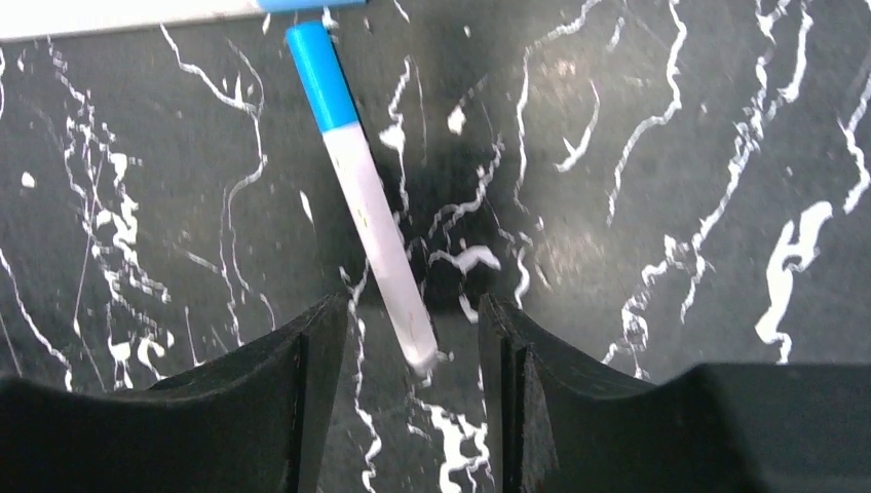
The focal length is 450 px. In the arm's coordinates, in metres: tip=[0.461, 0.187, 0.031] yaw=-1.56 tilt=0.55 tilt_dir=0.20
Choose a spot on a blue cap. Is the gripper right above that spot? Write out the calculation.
Blue cap: at (309, 41)
Spot straight below the gripper: (415, 289)
Gap right in the image ≈ -0.029 m
Gap up in the image ≈ 0.079 m
Image right, in the arm's axes = (cos(yaw), sin(yaw)) = (cos(-1.56), sin(-1.56)) = (0.011, -1.000)
Image up, in the arm's axes = (-sin(yaw), cos(yaw)) = (1.000, 0.011)
Move = gap right × image right + gap up × image up = -0.029 × (0.011, -1.000) + 0.079 × (1.000, 0.011) = (0.079, 0.030) m
Target = tip + move = (0.461, 0.187) + (0.079, 0.030) = (0.540, 0.217) m
Distance to move = √(0.079² + 0.030²) = 0.085 m
Lined up (within 0.02 m)? 0.085 ≥ 0.02, so no
